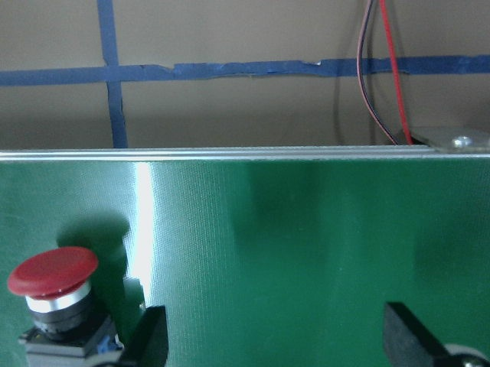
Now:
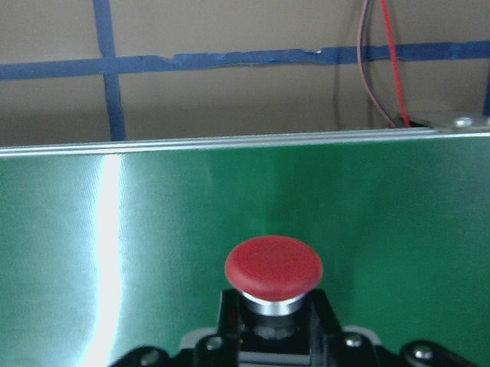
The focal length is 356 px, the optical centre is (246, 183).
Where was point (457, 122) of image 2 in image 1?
[455, 142]
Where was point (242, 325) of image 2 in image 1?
moved
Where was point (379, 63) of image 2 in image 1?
[381, 76]
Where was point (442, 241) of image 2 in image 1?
[435, 266]
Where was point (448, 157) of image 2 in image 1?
[441, 179]
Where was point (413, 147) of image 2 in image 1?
[403, 166]
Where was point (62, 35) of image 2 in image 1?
[68, 44]
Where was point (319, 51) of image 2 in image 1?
[319, 63]
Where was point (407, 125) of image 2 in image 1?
[409, 142]
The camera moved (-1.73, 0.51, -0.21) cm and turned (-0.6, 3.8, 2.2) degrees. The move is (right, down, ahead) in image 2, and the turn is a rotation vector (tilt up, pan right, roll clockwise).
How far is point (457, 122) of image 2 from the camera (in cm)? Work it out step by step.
In image 1: (455, 142)
Lens distortion: small
Corrected for the turn = (455, 142) rotated by (0.6, -3.8, -2.2) degrees = (423, 132)
Disparity in x = 423 - 457 = -34 px
Pixels from centre = 423 - 246 = 177 px
Depth = (focal length * move right - pixels from centre * move ahead) / disparity = (356 * (-1.73) - 177 * (-0.21)) / (-34) = (-615.88 - (-37.17)) / (-34) = -578.71 / (-34) = 17.0 cm
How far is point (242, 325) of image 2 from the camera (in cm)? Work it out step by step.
In image 1: it moved, so can't triangulate
Depth by eye ≈ 14.3 cm
